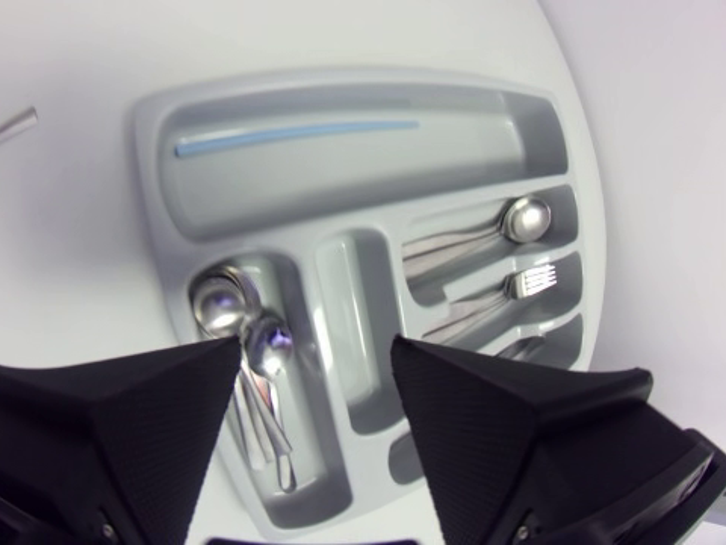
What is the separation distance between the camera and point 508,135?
0.315m

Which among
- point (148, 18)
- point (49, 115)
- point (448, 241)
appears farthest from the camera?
point (448, 241)

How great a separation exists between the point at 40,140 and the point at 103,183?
55 millimetres

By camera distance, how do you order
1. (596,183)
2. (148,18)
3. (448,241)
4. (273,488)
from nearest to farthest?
(148,18) < (273,488) < (448,241) < (596,183)

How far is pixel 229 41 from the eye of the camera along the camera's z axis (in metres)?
0.173

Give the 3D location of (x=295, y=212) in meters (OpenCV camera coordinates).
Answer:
(-0.040, -0.036, 0.201)

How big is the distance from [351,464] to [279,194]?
172 mm

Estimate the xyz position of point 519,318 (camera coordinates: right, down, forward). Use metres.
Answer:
(0.148, 0.044, 0.300)

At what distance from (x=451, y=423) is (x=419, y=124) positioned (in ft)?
0.763

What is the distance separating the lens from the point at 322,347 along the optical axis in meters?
0.174

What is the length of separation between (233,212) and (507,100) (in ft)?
0.820

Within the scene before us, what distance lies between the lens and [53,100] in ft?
0.392

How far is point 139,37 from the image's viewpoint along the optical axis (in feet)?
0.467

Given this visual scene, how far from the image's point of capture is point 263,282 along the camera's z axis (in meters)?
0.190

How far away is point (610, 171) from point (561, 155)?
31.6 cm

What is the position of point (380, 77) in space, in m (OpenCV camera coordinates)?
(0.013, -0.112, 0.177)

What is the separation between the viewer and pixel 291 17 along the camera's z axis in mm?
193

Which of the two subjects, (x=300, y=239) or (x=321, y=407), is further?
(x=321, y=407)

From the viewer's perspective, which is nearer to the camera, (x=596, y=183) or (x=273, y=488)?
(x=273, y=488)

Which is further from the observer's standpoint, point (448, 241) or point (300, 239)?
point (448, 241)

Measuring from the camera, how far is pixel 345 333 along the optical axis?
216 mm

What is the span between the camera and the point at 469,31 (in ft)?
0.953

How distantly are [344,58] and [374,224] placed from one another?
136 millimetres
